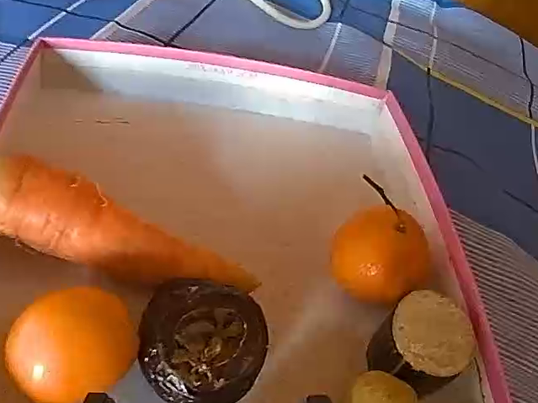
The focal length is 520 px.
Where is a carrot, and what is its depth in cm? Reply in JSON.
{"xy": [33, 203], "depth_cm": 15.8}
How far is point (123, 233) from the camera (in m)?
0.170
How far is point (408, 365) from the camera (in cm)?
16.4
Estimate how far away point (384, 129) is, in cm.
25.4
